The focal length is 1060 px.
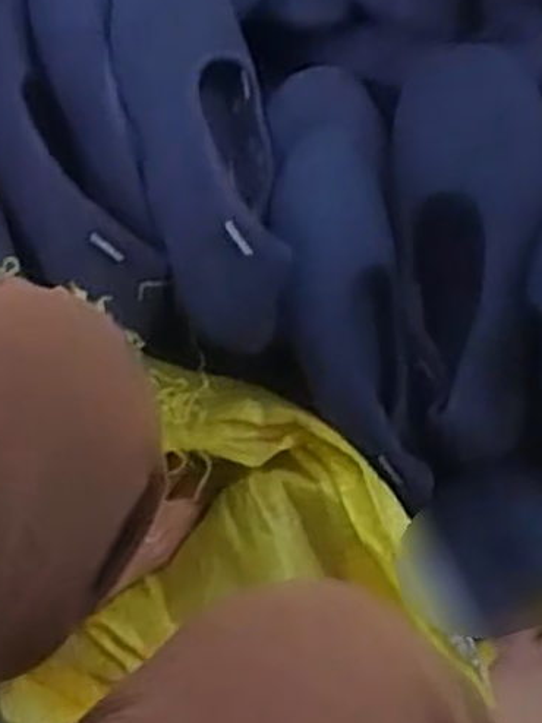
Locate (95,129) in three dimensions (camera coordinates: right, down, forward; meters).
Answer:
(-0.108, -0.141, 0.671)

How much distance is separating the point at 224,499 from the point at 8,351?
0.402 meters

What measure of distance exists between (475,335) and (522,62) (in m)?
0.173

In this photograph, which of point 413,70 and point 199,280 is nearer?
point 199,280

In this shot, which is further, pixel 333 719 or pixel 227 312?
pixel 227 312

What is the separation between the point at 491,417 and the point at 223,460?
0.185m

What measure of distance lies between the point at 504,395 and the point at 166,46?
30.4 cm

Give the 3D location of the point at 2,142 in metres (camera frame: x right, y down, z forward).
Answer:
(-0.168, -0.136, 0.679)

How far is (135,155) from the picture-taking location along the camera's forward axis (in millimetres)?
664

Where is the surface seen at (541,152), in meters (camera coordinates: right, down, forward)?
(0.166, -0.127, 0.681)

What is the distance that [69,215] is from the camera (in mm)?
662

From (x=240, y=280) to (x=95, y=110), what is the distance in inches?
5.56

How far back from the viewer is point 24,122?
0.681 m

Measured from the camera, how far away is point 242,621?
34.7 centimetres

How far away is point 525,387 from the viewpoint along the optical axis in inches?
27.08

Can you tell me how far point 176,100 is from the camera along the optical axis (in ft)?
2.196

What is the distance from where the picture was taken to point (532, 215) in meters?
0.686

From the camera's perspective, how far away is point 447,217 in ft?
2.316

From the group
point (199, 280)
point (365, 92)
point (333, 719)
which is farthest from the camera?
point (365, 92)

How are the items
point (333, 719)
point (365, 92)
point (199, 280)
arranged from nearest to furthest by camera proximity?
point (333, 719) < point (199, 280) < point (365, 92)

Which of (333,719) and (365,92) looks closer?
(333,719)

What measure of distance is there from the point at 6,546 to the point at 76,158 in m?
0.380

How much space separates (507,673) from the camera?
0.745m
